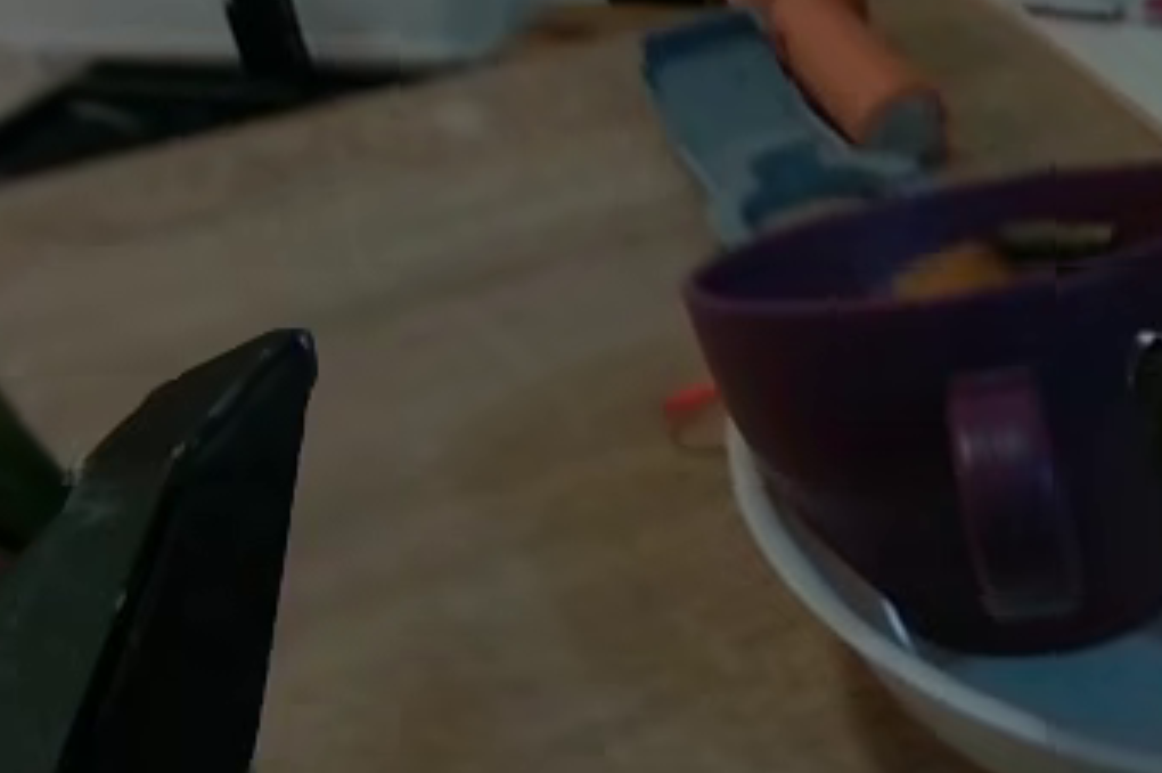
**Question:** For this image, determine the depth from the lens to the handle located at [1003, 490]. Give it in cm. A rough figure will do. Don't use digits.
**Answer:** Seventeen centimetres.

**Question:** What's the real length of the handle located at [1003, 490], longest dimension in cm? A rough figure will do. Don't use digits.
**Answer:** Three centimetres.

